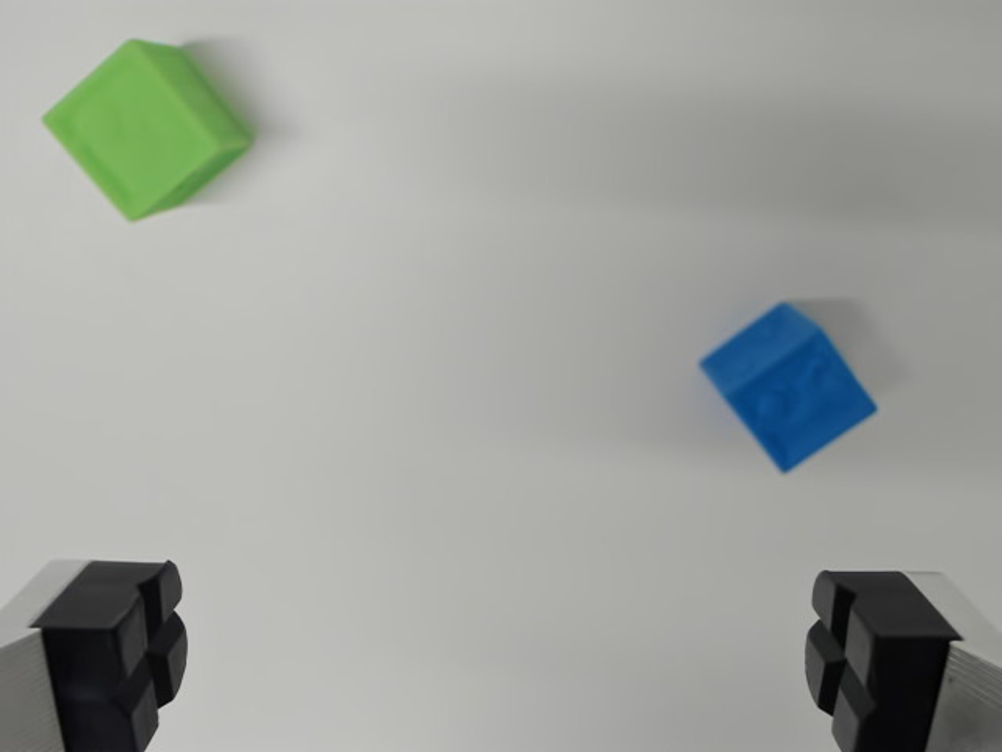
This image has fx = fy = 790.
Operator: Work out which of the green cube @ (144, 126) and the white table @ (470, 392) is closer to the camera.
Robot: The green cube.
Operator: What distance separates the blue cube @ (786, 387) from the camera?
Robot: 0.378m.
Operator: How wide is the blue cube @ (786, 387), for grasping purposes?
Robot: 0.054m.
